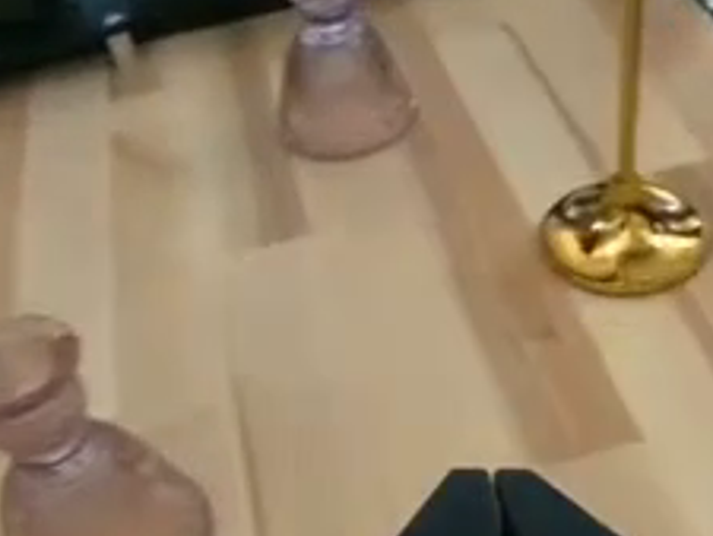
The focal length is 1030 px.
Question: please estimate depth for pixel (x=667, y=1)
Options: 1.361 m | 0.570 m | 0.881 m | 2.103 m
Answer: 0.570 m

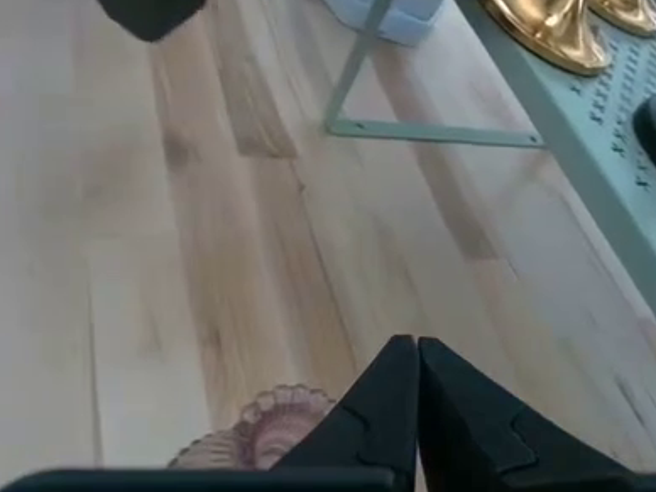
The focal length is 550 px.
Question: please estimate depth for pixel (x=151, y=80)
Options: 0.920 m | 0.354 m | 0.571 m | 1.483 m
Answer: 0.354 m

